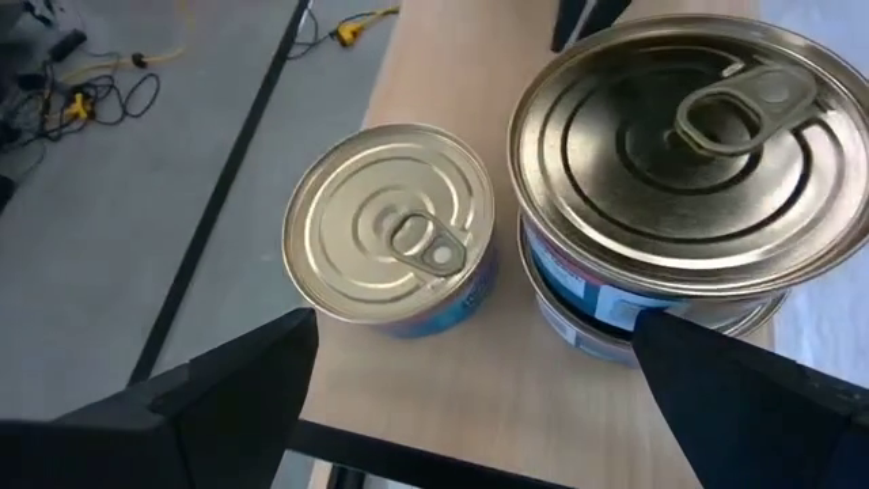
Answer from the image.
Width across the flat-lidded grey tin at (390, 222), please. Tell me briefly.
Close to 8.0 cm.
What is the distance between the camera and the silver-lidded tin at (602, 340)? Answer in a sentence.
The camera is 14.2 cm from the silver-lidded tin at (602, 340).
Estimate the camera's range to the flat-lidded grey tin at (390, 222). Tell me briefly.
Roughly 16.2 cm from the viewpoint.
